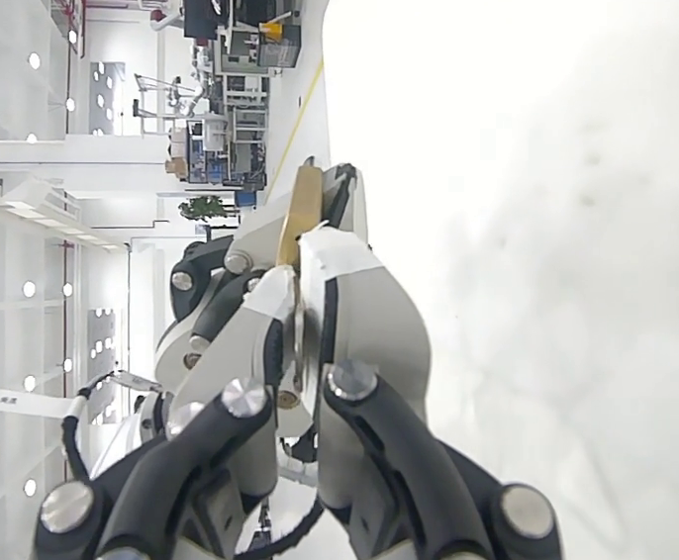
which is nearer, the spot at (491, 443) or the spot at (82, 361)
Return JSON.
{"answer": "spot at (491, 443)"}
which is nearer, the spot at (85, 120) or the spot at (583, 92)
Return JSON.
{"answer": "spot at (583, 92)"}
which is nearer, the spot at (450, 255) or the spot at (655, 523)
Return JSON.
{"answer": "spot at (655, 523)"}
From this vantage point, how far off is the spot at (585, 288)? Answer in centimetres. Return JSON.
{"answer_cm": 21.7}
